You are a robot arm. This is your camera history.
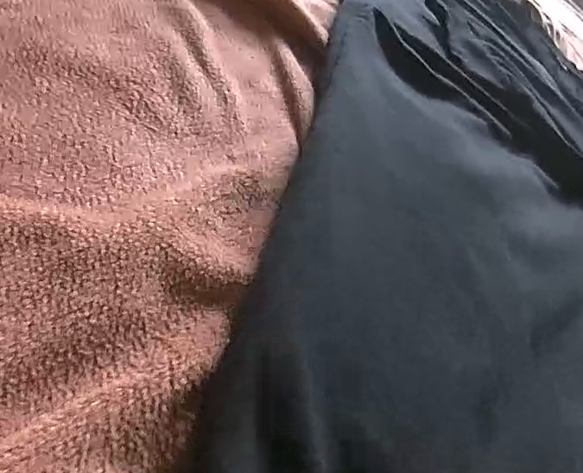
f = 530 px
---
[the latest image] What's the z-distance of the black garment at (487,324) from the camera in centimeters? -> 18.2
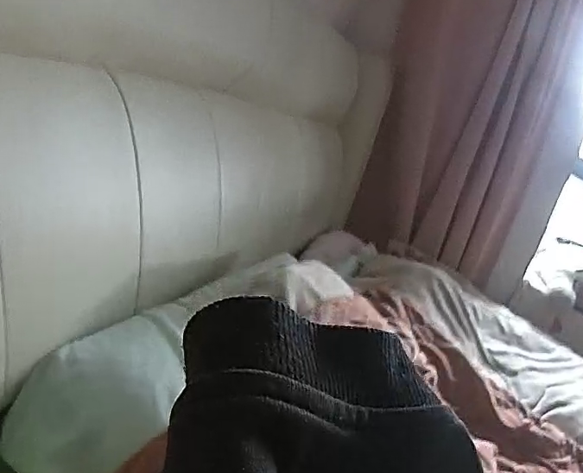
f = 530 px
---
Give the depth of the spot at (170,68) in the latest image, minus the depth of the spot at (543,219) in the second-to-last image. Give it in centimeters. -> 37.5
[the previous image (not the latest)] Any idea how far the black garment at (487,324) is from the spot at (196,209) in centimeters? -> 11.0
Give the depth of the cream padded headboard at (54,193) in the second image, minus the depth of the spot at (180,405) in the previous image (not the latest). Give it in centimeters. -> 34.3
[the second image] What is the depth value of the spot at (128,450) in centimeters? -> 44.6
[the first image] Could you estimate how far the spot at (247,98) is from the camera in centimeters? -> 19.6
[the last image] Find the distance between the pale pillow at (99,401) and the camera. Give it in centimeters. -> 47.2
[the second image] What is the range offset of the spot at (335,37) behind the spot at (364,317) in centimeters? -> 46.6
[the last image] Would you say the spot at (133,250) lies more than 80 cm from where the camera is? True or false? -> false
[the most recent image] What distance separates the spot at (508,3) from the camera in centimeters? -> 141.5
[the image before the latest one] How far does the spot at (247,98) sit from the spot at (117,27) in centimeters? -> 5.7
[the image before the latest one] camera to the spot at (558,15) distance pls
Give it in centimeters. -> 93.0
